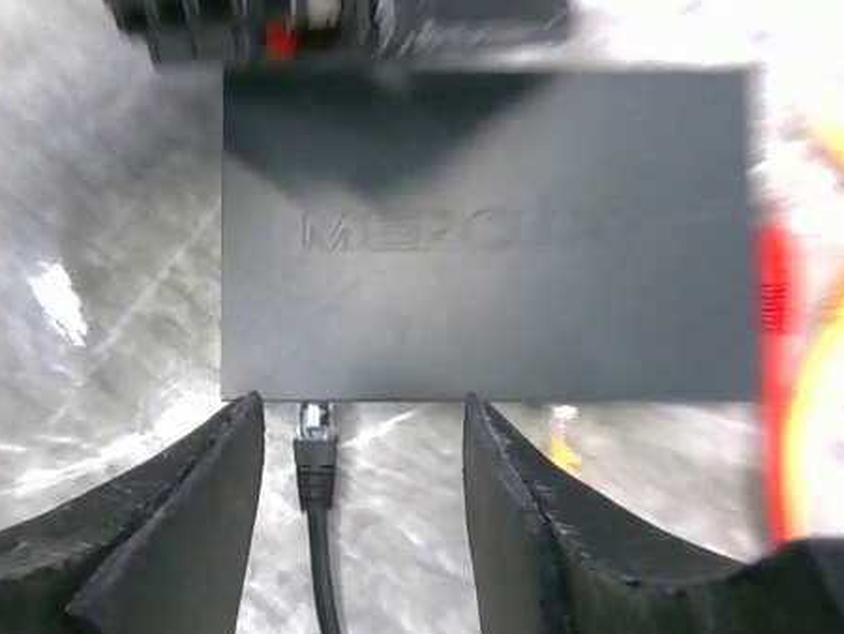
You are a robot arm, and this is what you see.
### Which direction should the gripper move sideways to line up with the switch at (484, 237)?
right

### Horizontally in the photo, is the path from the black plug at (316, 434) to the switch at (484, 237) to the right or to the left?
right

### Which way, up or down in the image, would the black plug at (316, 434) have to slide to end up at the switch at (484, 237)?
up

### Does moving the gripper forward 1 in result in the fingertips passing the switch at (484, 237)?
No

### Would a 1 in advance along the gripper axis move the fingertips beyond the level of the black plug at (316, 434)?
No

